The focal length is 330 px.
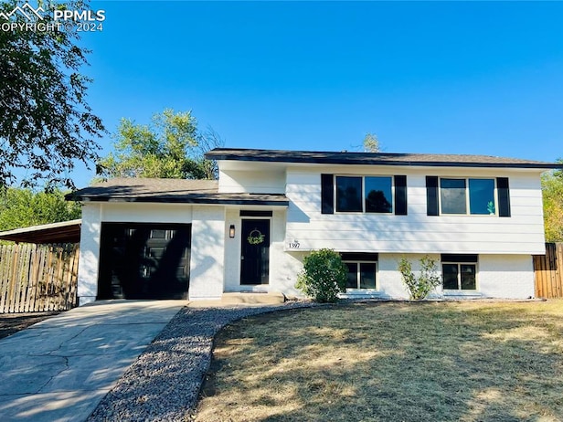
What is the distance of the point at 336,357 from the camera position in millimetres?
4539

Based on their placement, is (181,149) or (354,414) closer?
(354,414)

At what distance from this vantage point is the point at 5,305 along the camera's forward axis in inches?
336

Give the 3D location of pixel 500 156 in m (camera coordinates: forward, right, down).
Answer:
(12.15, 8.05, -2.00)

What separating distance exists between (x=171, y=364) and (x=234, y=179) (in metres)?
7.54

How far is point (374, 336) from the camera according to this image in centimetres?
547

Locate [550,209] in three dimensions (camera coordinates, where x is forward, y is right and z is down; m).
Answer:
(19.94, 16.27, -0.08)

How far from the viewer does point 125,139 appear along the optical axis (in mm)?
25566

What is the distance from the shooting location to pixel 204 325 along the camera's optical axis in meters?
6.13

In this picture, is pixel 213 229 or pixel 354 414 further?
pixel 213 229

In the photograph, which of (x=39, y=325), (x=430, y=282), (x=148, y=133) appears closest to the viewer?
(x=39, y=325)

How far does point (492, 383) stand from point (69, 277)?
383 inches

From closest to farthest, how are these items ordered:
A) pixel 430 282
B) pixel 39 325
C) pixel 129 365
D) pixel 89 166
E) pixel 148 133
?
pixel 129 365, pixel 39 325, pixel 89 166, pixel 430 282, pixel 148 133

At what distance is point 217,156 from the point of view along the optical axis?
32.2ft

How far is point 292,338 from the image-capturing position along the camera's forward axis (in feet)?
17.8

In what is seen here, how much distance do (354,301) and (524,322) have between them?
374 cm

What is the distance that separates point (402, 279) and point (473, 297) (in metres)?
2.33

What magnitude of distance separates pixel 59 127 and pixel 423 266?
412 inches

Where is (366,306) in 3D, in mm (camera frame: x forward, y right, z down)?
(8153, 2082, 2353)

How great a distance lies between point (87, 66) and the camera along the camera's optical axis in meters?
7.50

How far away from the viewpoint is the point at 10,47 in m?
5.87

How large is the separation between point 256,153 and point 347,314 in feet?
19.6
